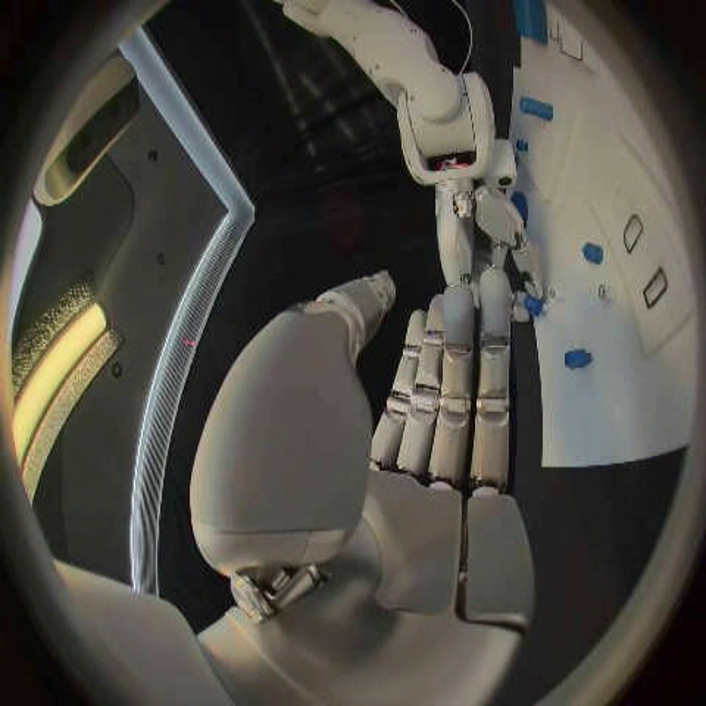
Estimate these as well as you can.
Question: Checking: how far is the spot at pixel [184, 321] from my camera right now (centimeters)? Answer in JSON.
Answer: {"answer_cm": 91.6}

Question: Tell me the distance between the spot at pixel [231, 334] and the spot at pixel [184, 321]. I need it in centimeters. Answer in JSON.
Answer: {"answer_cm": 36.8}

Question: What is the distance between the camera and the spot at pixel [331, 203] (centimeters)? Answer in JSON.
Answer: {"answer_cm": 106.9}

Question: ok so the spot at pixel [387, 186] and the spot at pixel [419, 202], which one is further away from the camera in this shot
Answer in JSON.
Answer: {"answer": "spot at pixel [387, 186]"}

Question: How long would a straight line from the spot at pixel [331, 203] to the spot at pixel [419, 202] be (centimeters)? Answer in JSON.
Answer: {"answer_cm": 54.0}

